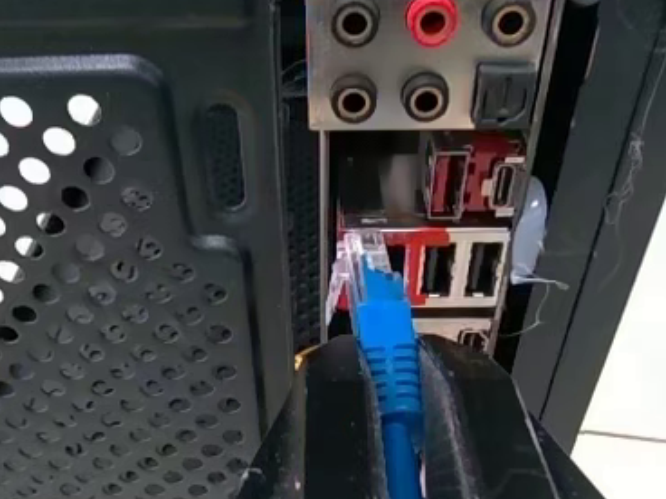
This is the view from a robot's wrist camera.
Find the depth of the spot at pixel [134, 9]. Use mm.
around 105 mm
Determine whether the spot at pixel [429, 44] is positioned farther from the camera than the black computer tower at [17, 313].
nope
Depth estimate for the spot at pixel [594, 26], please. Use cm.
around 11.2 cm
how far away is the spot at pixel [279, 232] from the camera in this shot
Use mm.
around 130 mm
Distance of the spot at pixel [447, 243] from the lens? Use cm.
around 13.6 cm
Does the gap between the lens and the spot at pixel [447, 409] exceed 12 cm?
nope
